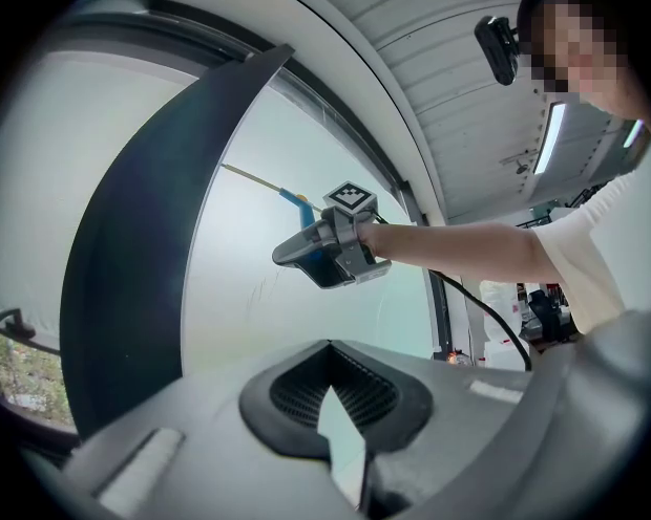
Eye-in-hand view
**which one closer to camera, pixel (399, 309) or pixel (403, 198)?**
Pixel (399, 309).

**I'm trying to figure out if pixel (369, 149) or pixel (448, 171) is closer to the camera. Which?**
Pixel (369, 149).

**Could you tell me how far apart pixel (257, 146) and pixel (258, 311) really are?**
0.360 m.

